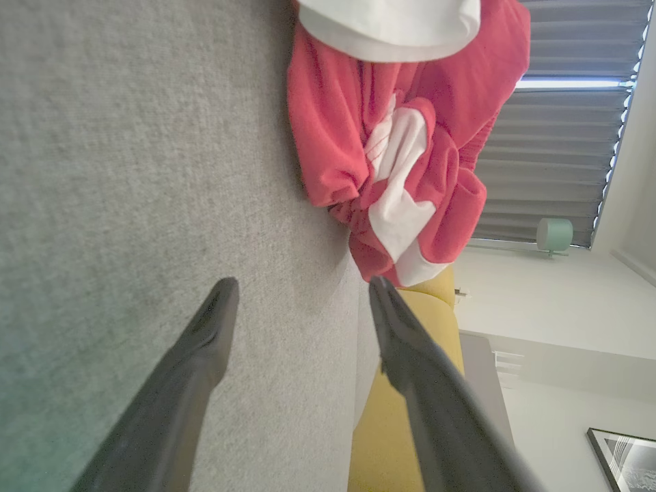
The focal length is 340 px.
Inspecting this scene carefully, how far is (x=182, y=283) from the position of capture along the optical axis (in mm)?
102

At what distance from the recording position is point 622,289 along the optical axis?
2602mm

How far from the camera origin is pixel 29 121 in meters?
0.060

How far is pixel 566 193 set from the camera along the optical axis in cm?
341.7

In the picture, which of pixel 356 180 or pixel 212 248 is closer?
pixel 212 248

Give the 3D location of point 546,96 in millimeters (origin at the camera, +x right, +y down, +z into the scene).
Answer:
(1988, -1363, 3194)

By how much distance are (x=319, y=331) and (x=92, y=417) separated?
163mm

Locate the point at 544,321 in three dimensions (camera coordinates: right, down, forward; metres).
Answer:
(1.347, 0.473, 2.142)

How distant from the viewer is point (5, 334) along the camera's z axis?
6.0 cm

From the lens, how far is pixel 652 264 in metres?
2.872

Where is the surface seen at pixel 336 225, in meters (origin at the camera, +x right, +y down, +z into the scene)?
(0.006, -0.015, 0.247)

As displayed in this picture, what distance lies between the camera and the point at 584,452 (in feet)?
5.127

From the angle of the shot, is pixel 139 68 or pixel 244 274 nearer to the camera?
pixel 139 68

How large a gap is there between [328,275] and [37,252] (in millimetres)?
186

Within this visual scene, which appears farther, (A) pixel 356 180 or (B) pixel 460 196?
(B) pixel 460 196

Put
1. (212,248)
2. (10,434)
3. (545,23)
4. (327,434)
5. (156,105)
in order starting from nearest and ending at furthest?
(10,434), (156,105), (212,248), (327,434), (545,23)

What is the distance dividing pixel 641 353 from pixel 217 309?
2.532 meters

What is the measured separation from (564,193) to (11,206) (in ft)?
13.591

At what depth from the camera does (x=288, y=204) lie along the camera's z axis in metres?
0.165

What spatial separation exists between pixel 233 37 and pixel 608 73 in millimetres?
4078

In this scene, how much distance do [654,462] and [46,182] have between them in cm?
230.4

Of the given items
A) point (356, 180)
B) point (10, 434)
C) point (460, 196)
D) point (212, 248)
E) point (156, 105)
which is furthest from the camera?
point (460, 196)

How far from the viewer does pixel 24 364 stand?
0.063m
